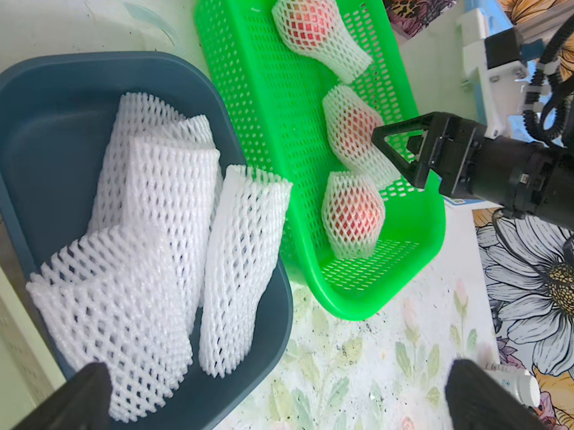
Question: Toward which side of the picture must the dark blue bin seen at [46, 110] be pushed to come into line with the gripper?
Answer: Right.

Question: Moving the gripper 0.4 metres ahead, are its fingertips left short of the dark blue bin seen at [46, 110]? Return a boolean.
Answer: False

